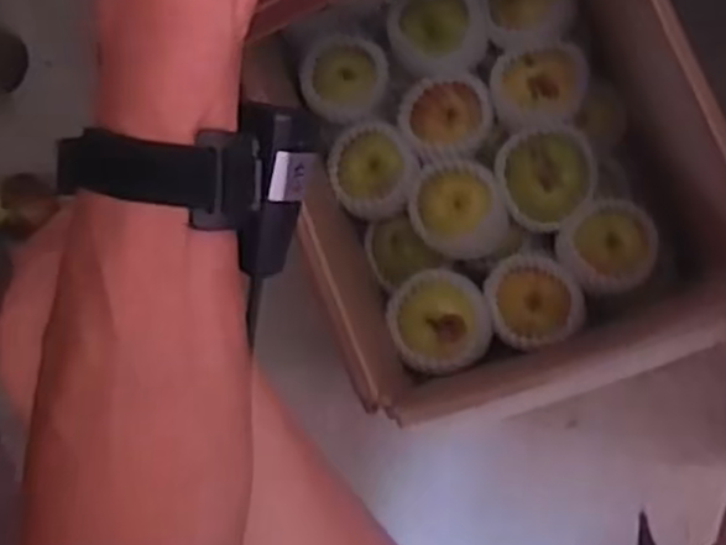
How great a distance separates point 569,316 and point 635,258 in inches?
2.69

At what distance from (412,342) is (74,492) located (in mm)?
443

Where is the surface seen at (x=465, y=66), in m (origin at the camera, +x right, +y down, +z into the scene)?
(0.085, -0.170, 0.737)

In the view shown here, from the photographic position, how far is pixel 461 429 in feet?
2.654

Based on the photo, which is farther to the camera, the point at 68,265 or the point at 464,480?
the point at 464,480

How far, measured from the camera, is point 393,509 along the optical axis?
80.1cm

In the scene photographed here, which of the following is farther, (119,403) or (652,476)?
(652,476)

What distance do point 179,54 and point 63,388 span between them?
0.398 feet

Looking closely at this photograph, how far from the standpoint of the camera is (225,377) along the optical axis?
33.1 cm

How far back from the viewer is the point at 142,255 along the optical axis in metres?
0.312

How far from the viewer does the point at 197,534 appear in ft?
1.073

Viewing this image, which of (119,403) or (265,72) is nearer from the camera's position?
(119,403)

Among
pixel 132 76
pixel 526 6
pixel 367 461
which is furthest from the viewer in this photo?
pixel 367 461

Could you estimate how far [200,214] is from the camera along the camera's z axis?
31.6 cm

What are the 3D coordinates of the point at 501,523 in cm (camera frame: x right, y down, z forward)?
(12.2, 22.0, 83.1)

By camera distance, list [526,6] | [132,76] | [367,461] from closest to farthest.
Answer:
1. [132,76]
2. [526,6]
3. [367,461]

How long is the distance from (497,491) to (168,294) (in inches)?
22.60

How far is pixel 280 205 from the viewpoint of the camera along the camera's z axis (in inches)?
14.64

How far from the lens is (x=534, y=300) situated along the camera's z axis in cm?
72.0

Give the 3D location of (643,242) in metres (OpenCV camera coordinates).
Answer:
(0.213, -0.023, 0.696)

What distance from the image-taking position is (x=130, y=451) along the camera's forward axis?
1.025 ft

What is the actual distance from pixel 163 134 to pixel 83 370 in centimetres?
8.5
